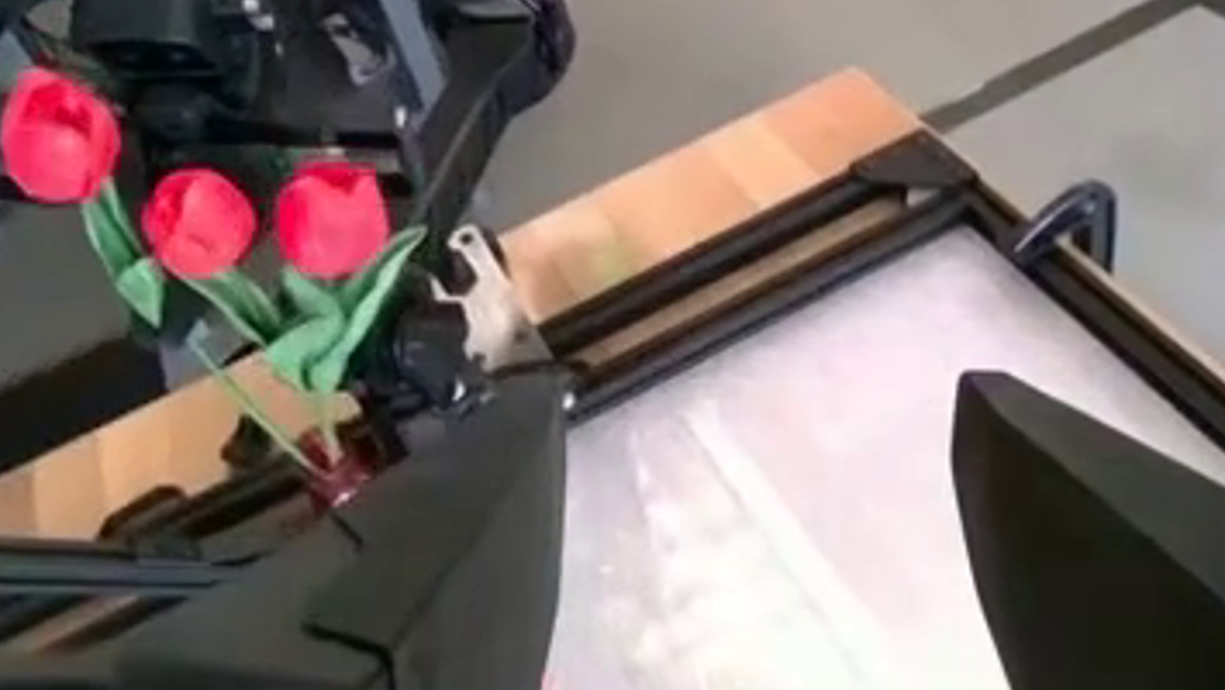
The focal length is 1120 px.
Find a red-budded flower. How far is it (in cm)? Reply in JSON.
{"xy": [56, 122], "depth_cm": 35.7}
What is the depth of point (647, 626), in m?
0.576
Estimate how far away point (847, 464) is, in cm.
61.5
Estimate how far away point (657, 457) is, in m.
0.647
